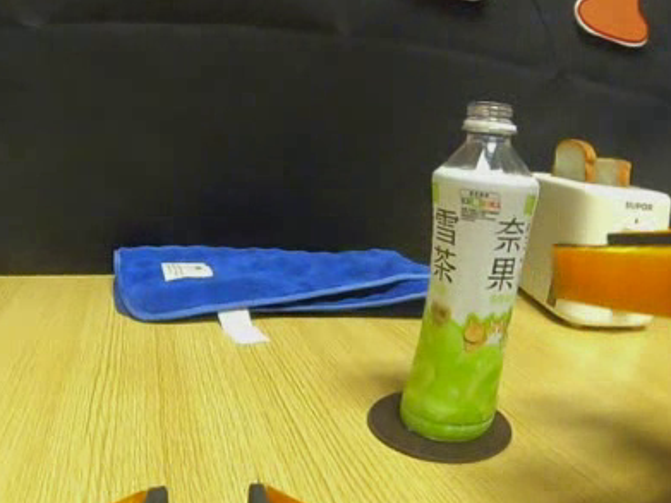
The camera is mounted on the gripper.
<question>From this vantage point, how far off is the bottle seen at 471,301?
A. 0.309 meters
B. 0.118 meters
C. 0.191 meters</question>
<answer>A. 0.309 meters</answer>
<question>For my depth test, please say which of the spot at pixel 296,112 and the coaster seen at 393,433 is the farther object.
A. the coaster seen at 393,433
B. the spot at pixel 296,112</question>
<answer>B. the spot at pixel 296,112</answer>
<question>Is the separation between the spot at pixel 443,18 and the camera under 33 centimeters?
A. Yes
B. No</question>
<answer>B. No</answer>
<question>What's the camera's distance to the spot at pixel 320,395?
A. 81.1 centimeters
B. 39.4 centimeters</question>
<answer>B. 39.4 centimeters</answer>
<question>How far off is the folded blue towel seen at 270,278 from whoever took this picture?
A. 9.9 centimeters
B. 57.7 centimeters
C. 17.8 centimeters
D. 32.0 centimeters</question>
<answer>B. 57.7 centimeters</answer>
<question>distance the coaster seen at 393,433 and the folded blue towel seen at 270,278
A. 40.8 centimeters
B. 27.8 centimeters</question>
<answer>B. 27.8 centimeters</answer>
